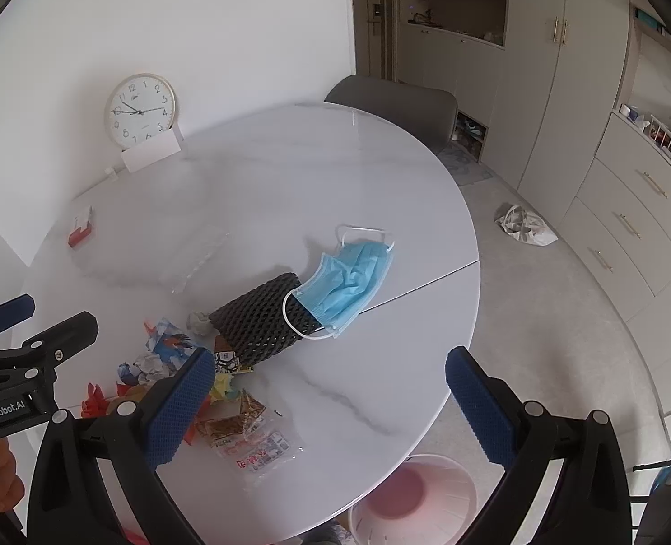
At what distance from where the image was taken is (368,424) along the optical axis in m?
0.29

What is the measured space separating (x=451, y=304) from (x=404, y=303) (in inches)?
2.74

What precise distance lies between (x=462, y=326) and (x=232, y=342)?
0.993 feet

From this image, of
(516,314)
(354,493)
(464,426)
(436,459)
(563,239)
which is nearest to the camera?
(354,493)

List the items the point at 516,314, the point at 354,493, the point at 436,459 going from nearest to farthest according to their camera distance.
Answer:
the point at 354,493 → the point at 436,459 → the point at 516,314

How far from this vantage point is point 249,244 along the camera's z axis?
0.46 meters

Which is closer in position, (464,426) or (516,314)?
(464,426)

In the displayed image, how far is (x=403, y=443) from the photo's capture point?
0.27 m

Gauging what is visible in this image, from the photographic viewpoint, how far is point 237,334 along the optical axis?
0.32 m

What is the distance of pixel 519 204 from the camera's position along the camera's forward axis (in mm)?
1590

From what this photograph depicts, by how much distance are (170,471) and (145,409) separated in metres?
0.32

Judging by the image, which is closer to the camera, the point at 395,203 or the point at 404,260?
the point at 404,260

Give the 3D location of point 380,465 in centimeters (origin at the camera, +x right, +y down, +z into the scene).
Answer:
(5.2, 21.7, 25.7)

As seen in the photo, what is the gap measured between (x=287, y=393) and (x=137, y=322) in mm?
286

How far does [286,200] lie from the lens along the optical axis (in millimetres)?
519

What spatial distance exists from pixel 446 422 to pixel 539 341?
2.047ft

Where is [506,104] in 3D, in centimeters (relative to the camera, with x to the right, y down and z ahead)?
(115.2, -111.7, 135.5)

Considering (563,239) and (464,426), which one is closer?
(464,426)

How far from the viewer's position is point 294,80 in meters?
0.79

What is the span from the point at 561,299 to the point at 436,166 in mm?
1250

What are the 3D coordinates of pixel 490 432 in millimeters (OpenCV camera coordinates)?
(50, 51, 69)

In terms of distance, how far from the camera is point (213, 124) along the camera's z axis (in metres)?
0.78

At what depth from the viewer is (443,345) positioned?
13.35 inches
